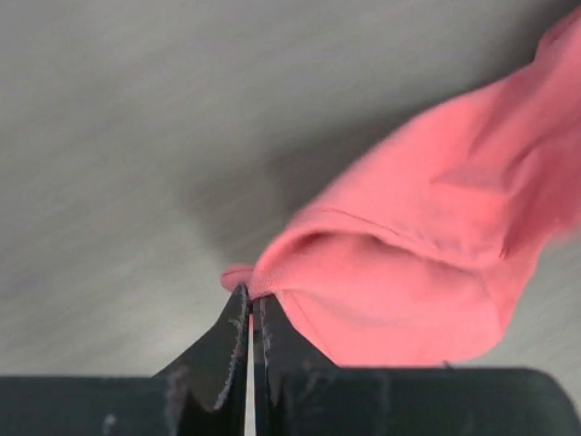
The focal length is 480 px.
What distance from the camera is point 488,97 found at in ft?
1.308

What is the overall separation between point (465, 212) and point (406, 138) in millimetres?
80

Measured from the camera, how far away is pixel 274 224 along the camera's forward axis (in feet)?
1.319

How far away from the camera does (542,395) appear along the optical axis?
34mm

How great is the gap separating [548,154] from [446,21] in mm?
140

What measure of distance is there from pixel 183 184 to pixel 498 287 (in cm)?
28.0

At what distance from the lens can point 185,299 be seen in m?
0.394

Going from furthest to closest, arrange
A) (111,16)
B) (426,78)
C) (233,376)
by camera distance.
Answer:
(426,78) > (111,16) > (233,376)

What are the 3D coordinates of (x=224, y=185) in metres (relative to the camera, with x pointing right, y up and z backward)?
(-0.055, 0.026, -0.393)

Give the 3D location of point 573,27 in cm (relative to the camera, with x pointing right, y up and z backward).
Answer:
(21.3, 14.4, -37.3)

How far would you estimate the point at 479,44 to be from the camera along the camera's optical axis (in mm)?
420

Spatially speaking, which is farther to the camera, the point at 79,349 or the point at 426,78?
the point at 426,78

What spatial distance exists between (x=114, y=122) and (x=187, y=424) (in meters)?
0.376

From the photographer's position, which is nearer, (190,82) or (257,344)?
(257,344)

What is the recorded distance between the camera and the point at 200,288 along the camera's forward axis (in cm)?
39.6

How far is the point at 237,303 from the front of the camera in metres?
0.125

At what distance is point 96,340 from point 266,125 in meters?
0.229

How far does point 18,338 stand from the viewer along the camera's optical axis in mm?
374

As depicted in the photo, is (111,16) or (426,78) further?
(426,78)

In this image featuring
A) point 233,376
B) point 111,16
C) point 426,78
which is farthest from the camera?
point 426,78

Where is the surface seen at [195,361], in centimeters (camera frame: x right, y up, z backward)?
(-1.8, -2.7, -8.7)

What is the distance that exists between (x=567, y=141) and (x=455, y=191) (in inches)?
3.60

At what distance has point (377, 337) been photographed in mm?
371
